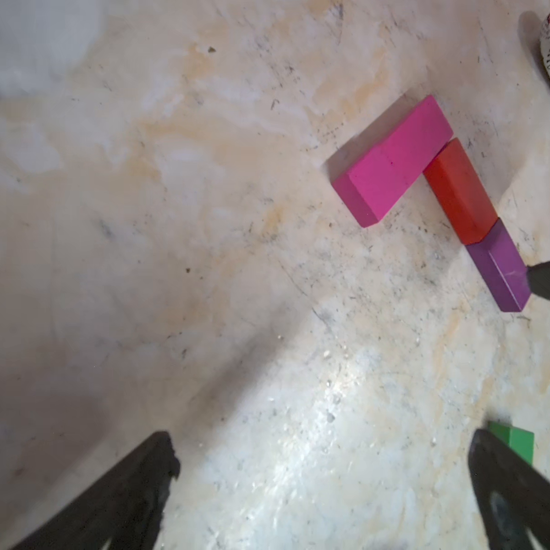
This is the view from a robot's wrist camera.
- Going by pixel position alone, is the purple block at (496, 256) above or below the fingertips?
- above
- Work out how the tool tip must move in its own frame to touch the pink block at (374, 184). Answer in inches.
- 1.2 inches right / 2.1 inches up / 4.0 inches forward
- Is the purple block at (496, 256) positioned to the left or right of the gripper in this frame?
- right
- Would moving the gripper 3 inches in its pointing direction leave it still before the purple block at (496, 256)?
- yes
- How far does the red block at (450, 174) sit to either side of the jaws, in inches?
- 3.3 inches right
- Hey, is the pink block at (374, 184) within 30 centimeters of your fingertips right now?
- yes
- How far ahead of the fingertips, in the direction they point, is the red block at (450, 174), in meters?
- 0.135 meters
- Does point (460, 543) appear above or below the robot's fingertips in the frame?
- below
